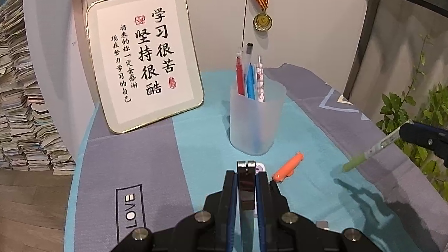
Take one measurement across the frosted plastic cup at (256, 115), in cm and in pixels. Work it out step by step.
Actual size ≈ 7.0 cm
Endpoints: (230, 109), (279, 121)
Apparent size = √((279 − 230)² + (121 − 109)²) = 50 px
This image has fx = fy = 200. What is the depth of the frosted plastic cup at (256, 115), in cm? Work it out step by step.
Depth = focal length × actual size / apparent size = 200 × 7.0 / 50 = 28.0 cm
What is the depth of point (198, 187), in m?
0.25
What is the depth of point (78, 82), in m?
0.49
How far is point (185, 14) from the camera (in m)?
0.33
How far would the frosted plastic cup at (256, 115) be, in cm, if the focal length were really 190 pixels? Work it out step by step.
Depth = focal length × actual size / apparent size = 190 × 7.0 / 50 = 26.6 cm
